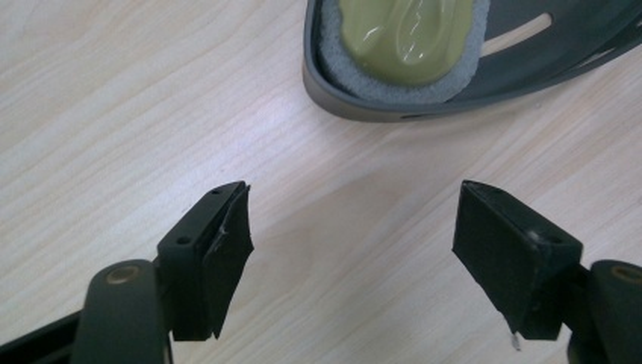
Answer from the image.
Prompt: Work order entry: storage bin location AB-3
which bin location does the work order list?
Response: The work order lists bin location AB-3.

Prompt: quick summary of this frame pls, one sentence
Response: Two black gripper fingers are open over a pale wood-grain surface, with part of a dark grey slotted tray at the top holding a grey spongy pad with a glossy olive-green top.

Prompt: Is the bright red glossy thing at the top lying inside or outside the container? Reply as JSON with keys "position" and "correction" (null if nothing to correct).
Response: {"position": "inside", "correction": "the glossy thing is olive green, not bright red"}

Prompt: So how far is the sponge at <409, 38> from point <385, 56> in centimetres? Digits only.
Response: 1.2

